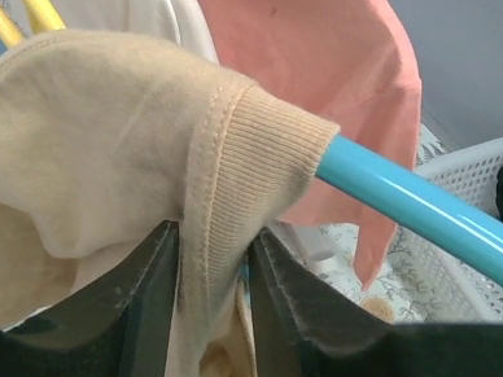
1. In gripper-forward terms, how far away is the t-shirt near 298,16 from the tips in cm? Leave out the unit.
24.4
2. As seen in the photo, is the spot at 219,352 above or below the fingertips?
below
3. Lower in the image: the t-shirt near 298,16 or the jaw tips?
the jaw tips
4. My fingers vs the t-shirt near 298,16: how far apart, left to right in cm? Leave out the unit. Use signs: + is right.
6.3
